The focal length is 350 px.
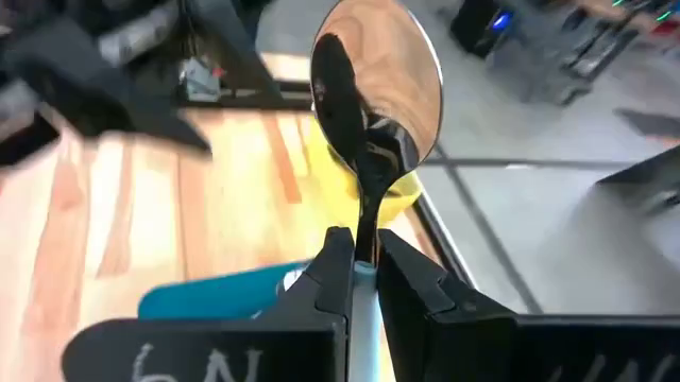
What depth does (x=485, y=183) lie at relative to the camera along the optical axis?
210.3 cm

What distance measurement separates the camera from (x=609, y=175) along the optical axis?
2544 mm

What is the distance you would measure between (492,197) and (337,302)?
217.2 cm

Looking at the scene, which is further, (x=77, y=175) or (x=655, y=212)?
(x=655, y=212)

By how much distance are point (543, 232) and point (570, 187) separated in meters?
0.63

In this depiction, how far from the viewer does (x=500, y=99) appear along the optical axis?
2.91 m

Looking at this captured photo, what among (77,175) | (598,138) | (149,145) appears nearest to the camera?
(77,175)

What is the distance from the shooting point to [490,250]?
175.0 cm

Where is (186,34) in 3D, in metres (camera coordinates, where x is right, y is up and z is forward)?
(-0.086, 0.088, 0.194)

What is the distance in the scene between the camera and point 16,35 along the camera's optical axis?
0.13m

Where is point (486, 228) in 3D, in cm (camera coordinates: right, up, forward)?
(79.3, -20.9, 184.5)

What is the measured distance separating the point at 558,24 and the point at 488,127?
4.408 ft

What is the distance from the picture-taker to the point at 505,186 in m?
2.15

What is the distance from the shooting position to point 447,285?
6.9 centimetres

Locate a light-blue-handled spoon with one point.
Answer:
(374,96)

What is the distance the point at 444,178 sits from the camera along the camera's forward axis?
2002 mm

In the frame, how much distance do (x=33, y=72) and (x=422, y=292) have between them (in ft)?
0.54

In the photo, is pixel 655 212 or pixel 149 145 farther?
pixel 655 212
